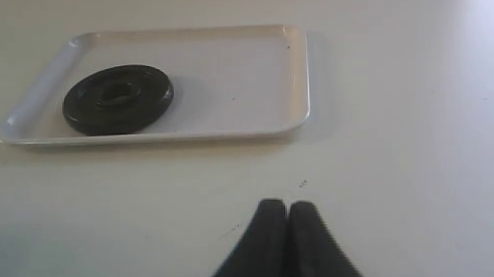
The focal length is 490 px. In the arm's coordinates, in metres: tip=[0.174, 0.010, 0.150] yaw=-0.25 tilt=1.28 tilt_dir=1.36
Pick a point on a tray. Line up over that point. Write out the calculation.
Tray: pixel (259, 73)
Going straight down, the gripper lands: below the picture
Error right in the picture ~ -0.041 m
Error up in the picture ~ 0.319 m
Picture right, in the arm's axes = (cos(yaw), sin(yaw)) = (cos(-0.25), sin(-0.25)) = (0.969, -0.247)
Picture up, in the arm's axes = (-sin(yaw), cos(yaw)) = (0.247, 0.969)
Move = error right * picture right + error up * picture up = -0.041 * (0.969, -0.247) + 0.319 * (0.247, 0.969) = (0.039, 0.319) m
Goal = tip + move = (0.174, 0.010) + (0.039, 0.319) = (0.213, 0.329) m
Distance to move = sqrt(0.039**2 + 0.319**2) = 0.321 m
Lined up before the move (within 0.02 m)? 0.321 >= 0.02, so no
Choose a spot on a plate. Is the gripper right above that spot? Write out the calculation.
Plate: pixel (118, 98)
Going straight down, the gripper lands: below the picture
Error right in the picture ~ -0.157 m
Error up in the picture ~ 0.263 m
Picture right, in the arm's axes = (cos(yaw), sin(yaw)) = (cos(-0.25), sin(-0.25)) = (0.969, -0.247)
Picture up, in the arm's axes = (-sin(yaw), cos(yaw)) = (0.247, 0.969)
Move = error right * picture right + error up * picture up = -0.157 * (0.969, -0.247) + 0.263 * (0.247, 0.969) = (-0.087, 0.294) m
Goal = tip + move = (0.174, 0.010) + (-0.087, 0.294) = (0.087, 0.304) m
Distance to move = sqrt((-0.087)**2 + 0.294**2) = 0.307 m
Lined up (within 0.02 m)? 0.307 >= 0.02, so no
